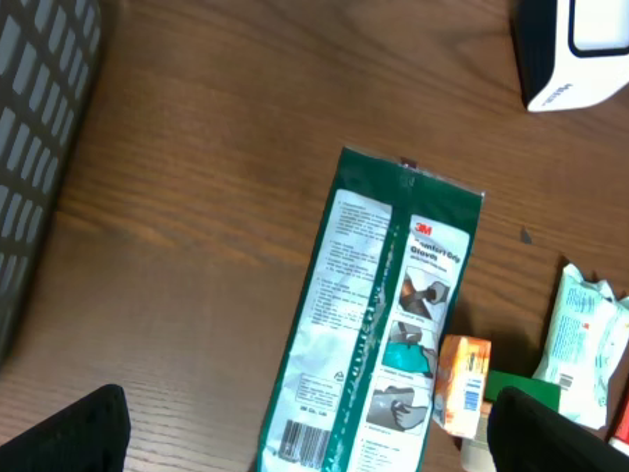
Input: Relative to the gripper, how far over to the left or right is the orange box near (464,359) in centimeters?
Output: Right 12.3 cm.
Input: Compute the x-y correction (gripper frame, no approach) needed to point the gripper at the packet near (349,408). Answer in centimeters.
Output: Right 3.6 cm; down 20.4 cm.
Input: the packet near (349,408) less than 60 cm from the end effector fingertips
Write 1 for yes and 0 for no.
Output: 1
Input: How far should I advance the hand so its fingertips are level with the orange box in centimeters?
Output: 20.7 cm.
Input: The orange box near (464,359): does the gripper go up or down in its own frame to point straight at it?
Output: Down.
